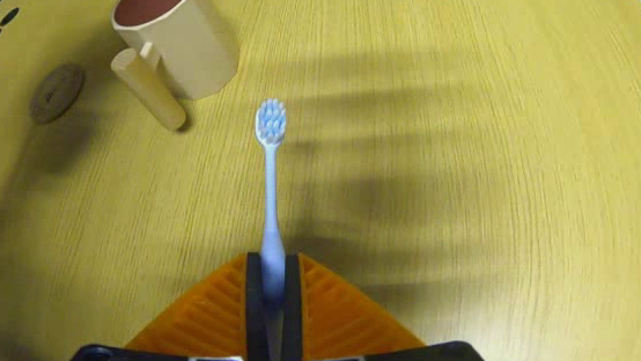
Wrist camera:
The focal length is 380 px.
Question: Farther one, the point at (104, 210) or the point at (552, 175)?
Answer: point at (104, 210)

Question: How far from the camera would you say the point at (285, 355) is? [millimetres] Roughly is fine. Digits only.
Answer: 90

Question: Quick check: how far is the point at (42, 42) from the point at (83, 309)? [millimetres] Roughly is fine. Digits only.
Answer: 442

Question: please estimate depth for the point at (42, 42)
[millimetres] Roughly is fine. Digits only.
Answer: 399

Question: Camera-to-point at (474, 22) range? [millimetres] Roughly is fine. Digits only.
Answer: 276

